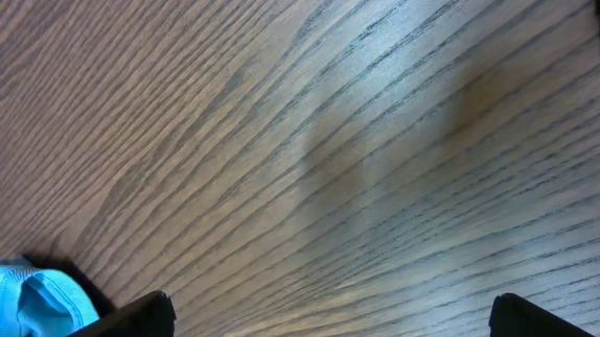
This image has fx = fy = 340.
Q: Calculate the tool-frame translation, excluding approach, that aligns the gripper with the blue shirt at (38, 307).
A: You'd move 21.0 cm to the left and 10.7 cm down.
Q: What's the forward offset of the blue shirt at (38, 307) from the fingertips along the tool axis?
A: It's 10.9 cm.
